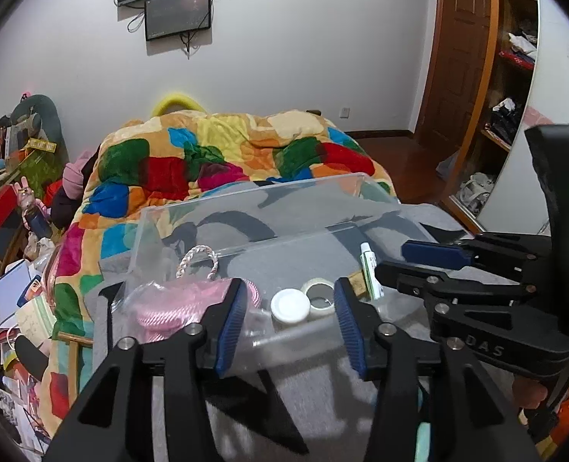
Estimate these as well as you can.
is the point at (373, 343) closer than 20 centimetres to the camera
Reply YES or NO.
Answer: YES.
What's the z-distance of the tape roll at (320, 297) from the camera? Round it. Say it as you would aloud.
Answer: Twenty-one centimetres.
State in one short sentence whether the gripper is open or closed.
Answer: The gripper is open.
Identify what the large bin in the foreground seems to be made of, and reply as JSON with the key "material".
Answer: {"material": "clear plastic"}
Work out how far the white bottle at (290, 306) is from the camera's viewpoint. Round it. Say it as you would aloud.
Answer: Seventeen centimetres.
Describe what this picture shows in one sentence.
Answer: A black gripper reaches in from the right towards a clear bin holding a few small items, with a bed under a colourful patchwork quilt, a window and an open doorway behind it.
